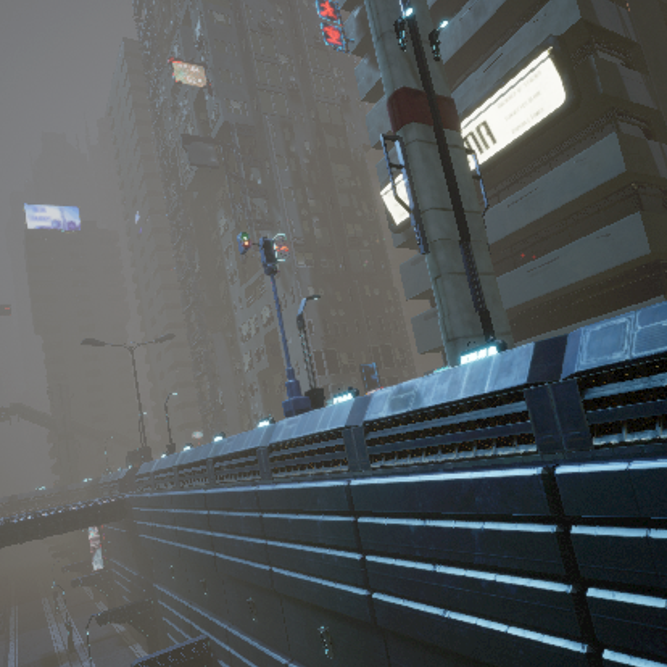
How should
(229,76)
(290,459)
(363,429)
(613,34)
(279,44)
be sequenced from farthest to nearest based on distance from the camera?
(279,44), (229,76), (613,34), (290,459), (363,429)

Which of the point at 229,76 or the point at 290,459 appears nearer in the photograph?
the point at 290,459

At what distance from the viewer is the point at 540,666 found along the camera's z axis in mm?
8615

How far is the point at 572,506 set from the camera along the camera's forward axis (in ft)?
26.5

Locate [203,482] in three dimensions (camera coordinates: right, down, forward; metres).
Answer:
(-6.35, 7.31, 24.35)

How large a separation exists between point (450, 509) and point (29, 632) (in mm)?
57501

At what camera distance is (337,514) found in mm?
14066

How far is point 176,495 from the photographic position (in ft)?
87.8

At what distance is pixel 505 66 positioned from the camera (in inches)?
894

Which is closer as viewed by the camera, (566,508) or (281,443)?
(566,508)

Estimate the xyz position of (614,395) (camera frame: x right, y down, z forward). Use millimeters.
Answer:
(4361, 996, 8200)

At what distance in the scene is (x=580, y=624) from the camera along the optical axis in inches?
316

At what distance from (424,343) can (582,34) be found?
14210 millimetres

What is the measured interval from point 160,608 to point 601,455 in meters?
32.6

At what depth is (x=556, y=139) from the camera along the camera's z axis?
22.0 meters

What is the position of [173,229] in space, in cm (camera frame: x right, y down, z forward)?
(-1944, -1233, 6240)

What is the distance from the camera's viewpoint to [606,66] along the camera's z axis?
20027mm

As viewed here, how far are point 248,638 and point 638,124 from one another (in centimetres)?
2537

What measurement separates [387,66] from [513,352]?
9650 mm

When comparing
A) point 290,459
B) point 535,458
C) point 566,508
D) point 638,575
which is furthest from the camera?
point 290,459

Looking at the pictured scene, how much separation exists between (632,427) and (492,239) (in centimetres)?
1672

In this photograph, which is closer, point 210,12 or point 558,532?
point 558,532

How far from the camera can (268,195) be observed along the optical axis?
46.6m
